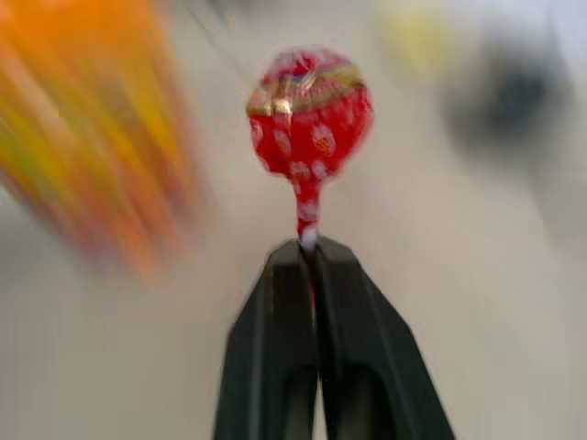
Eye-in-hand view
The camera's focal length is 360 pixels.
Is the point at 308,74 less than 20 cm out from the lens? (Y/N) Y.
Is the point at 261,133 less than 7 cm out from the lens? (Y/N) N.
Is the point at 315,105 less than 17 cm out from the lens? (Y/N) Y.
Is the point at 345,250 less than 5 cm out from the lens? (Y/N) N.
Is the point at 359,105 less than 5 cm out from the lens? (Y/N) N.
